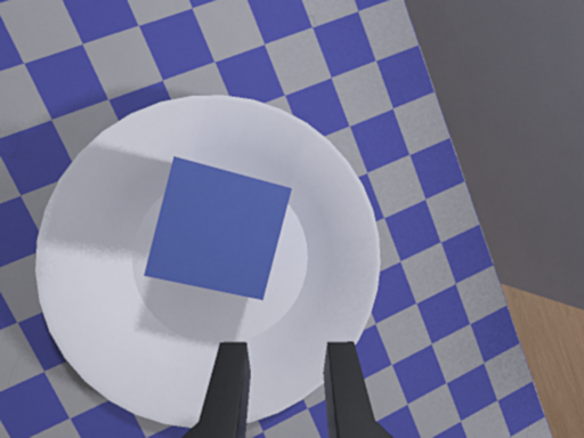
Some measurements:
Along the viewing direction, how far away is the cube at (x=217, y=229), in cm? Reply in plain English.

Approximately 15.0 centimetres.

The cube at (x=217, y=229) is how far from the plate at (x=184, y=325), in cm? Reply in plain English.

Around 8.9 centimetres.

distance from camera to the plate at (x=184, y=325), in cm? Reply in plain English.

The camera is 20.6 centimetres from the plate at (x=184, y=325).

How far away does the point at (x=59, y=426) sit from the point where this was shot, in cm? Reply in plain English.

Roughly 20.1 centimetres from the viewpoint.

Which has the larger depth value, the point at (x=22, y=359) or the point at (x=494, y=324)? Reply in plain English.

The point at (x=494, y=324), by depth.

If you stretched a string from the point at (x=22, y=359) straight to the point at (x=494, y=324), how long would it be, in cm? Reply in plain English.

I get 31.2 centimetres.

How far from the camera would you say the point at (x=254, y=65) is, in cm? Reply in plain English.

Somewhere near 20.7 centimetres.

Measure how far the point at (x=556, y=368) and the point at (x=16, y=321) are from each other. I need it in cm. Reply in plain English.

Around 165.7 centimetres.

